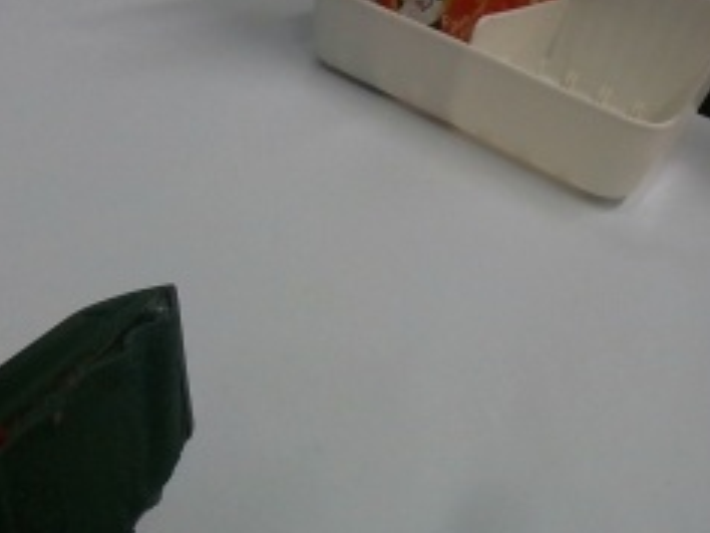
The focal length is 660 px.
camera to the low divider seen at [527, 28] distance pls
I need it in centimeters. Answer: Measured from the camera, the low divider seen at [527, 28] is 39.2 cm away.
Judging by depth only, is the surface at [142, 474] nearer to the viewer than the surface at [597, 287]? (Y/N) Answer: Y
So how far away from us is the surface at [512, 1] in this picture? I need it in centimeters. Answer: The distance between the lens and the surface at [512, 1] is 38.6 cm.
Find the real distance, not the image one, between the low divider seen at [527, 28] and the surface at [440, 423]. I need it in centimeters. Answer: In the real scene, the low divider seen at [527, 28] and the surface at [440, 423] are separated by 27.9 cm, point to point.
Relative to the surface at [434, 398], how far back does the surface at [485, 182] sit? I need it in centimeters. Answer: Depth-wise, the surface at [485, 182] exceeds the surface at [434, 398] by 11.9 cm.
